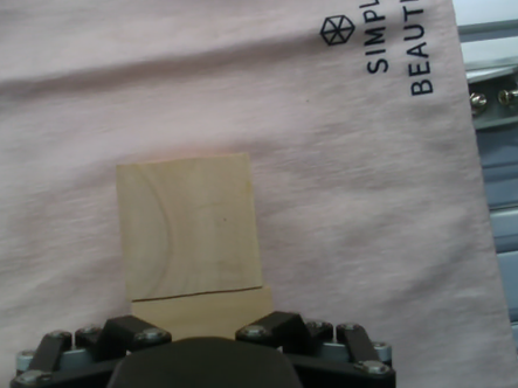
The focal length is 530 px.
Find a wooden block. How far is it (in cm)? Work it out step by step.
Pixel: (190, 243)
Edges: (120, 234), (254, 219)
Span in the image = √((254 - 120)² + (234 - 219)²) = 135 px
True span ≈ 5.9 cm
Distance from the camera = focal length · true span / span in the image = 530 · 5.9 / 135 = 23.2 cm
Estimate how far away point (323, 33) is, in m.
0.292
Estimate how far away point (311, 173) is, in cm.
29.1
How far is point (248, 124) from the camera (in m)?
0.291
